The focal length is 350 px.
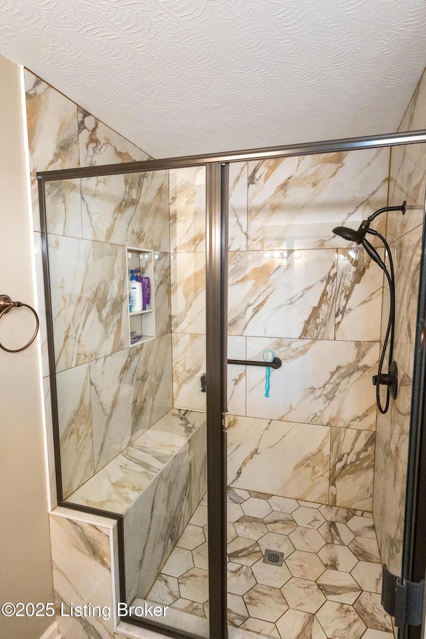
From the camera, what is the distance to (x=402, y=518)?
1213 mm

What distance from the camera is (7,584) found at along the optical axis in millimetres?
1246

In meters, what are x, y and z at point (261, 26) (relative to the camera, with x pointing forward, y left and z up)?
(1.04, -0.15, 0.88)

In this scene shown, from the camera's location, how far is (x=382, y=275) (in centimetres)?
203

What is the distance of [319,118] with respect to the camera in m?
1.66

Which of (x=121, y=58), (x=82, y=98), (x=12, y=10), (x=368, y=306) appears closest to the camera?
(x=12, y=10)

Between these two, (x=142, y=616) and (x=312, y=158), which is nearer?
(x=142, y=616)

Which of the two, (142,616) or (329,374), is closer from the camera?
(142,616)

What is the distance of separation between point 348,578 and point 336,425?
2.55ft

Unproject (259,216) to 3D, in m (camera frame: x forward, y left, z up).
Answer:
(2.21, -0.29, 0.65)

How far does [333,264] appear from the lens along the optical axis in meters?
2.10

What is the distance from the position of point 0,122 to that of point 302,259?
1625 millimetres

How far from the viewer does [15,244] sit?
1282 mm

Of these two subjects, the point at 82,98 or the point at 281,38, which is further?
the point at 82,98

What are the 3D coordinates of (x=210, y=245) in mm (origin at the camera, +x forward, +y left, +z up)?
(1189, 8, 253)

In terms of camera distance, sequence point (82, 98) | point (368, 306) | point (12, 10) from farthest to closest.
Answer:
point (368, 306)
point (82, 98)
point (12, 10)

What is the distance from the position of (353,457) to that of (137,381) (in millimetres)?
1454

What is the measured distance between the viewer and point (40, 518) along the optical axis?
1.43 metres

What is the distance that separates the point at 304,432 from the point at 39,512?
155 cm

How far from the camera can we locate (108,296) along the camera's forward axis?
5.35 feet

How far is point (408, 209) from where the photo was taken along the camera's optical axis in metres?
1.44

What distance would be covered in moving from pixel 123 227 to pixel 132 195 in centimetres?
18

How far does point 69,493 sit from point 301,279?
168 centimetres
